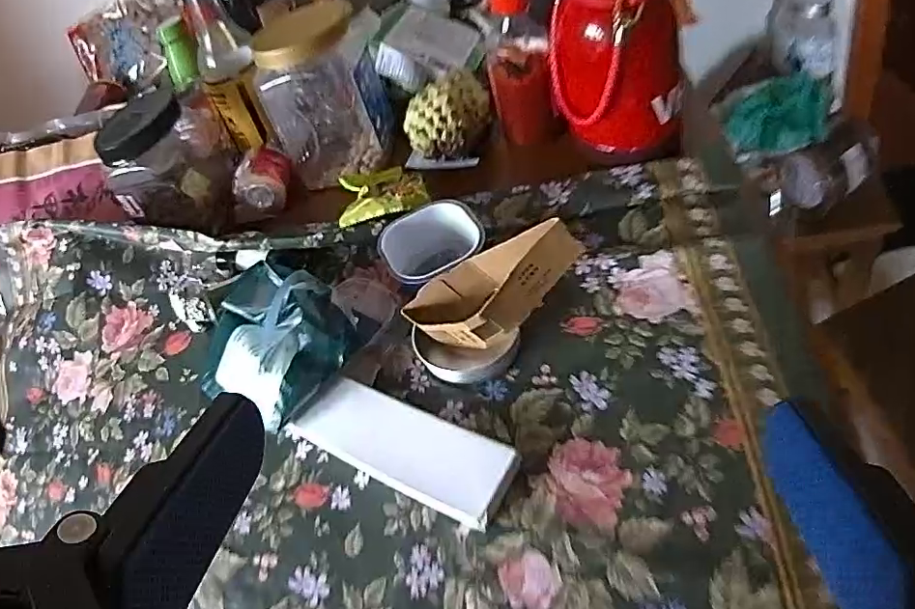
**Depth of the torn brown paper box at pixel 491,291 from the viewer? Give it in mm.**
Estimated at 378 mm.

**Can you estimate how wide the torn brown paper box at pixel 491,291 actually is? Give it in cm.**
5.5 cm or so.

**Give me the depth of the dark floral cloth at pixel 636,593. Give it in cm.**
Looks like 27.1 cm.

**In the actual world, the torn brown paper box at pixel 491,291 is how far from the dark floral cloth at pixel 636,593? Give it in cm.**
Estimated: 20.4 cm.

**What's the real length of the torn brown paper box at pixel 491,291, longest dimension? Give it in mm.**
around 117 mm

